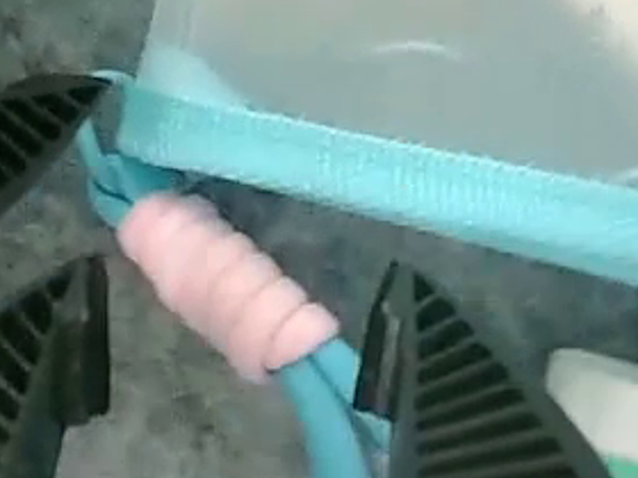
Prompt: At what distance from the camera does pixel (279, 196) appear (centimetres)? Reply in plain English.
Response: Roughly 17.3 centimeters from the viewpoint.

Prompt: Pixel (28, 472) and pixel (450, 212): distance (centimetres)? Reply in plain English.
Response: Best guess: 7.4 centimeters.

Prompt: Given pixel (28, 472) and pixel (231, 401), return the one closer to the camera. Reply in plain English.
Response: Pixel (28, 472) is nearer the lens.

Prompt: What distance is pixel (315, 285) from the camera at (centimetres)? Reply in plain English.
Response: Somewhere near 17.6 centimeters.

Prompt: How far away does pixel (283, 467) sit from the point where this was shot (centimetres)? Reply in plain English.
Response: Around 17.9 centimeters.

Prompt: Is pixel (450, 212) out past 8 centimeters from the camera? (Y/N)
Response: Y

